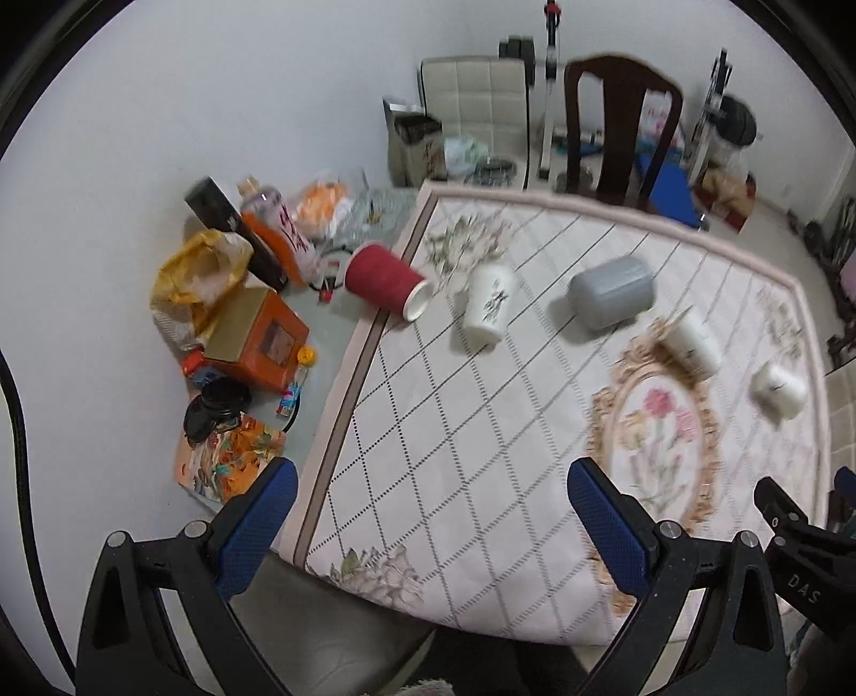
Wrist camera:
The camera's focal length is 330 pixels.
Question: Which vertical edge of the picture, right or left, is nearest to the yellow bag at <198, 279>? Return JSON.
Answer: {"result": "left"}

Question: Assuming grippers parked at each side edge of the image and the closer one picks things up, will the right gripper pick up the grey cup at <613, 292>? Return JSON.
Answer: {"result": "yes"}

